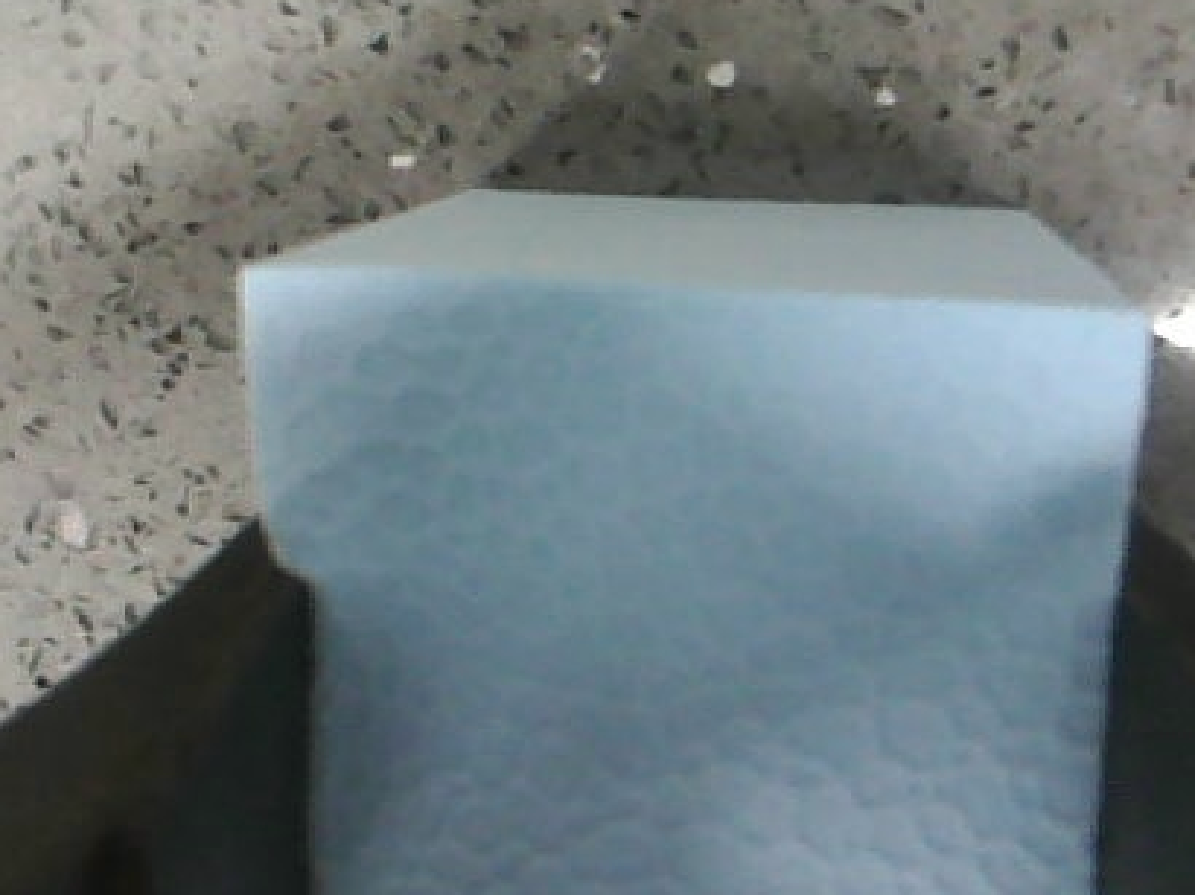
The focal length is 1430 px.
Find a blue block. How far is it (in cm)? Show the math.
Position in the image: (703, 517)
Edge pixels: (319, 602), (1111, 602)
Apparent span = 1111 - 319 = 792 px
Actual span ≈ 5.3 cm
Distance from the camera = focal length * actual span / apparent span = 1430 * 5.3 / 792 = 9.6 cm
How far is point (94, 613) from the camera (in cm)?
16.8
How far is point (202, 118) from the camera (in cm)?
15.9
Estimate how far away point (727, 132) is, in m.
0.152
